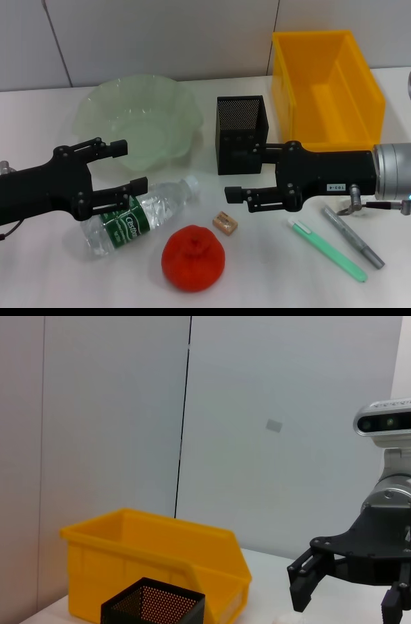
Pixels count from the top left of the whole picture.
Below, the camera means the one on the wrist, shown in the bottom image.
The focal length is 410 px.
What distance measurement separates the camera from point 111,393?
2.092 ft

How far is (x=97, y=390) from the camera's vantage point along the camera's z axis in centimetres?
60.8

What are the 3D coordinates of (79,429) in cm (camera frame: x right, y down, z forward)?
(-17.8, -5.8, 58.4)

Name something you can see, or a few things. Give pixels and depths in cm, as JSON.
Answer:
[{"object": "trash can", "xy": [157, 567], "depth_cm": 46.3}]

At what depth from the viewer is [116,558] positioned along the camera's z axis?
486 millimetres

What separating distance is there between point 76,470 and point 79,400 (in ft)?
0.331

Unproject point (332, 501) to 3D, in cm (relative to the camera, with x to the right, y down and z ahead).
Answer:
(24.9, 6.2, 81.0)

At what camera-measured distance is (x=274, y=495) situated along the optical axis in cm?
84.2

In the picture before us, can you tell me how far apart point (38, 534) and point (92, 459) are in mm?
136

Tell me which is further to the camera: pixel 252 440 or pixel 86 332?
pixel 252 440

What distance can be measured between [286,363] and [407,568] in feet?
1.954

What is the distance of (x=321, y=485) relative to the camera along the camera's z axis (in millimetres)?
812

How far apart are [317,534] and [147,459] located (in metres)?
0.368

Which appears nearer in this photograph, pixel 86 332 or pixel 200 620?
pixel 200 620

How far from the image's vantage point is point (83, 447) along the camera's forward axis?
0.597 m

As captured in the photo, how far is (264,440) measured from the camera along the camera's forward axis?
0.834 metres

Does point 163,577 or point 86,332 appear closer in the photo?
point 163,577

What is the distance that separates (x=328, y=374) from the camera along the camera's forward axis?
0.782 m
